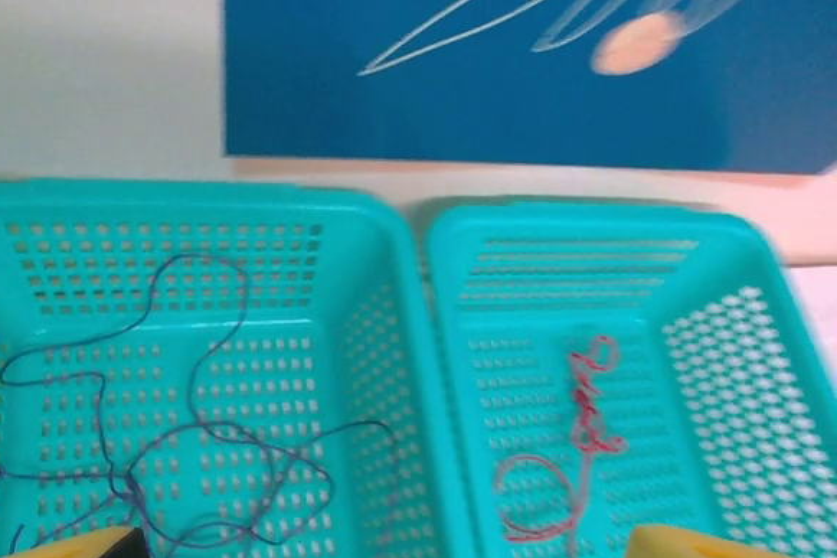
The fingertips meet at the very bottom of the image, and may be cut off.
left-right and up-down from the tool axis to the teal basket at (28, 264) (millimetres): left: 194 and down: 22
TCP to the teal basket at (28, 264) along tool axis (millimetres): 225
